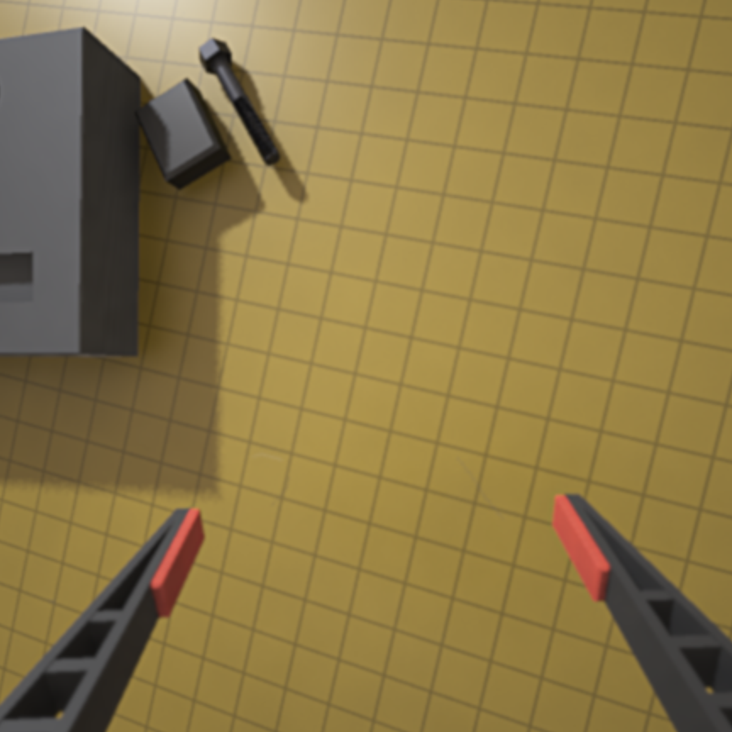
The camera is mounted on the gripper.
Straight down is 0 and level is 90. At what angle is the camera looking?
12°.
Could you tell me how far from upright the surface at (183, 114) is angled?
90°.
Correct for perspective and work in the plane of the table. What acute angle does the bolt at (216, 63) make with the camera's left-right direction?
61°.
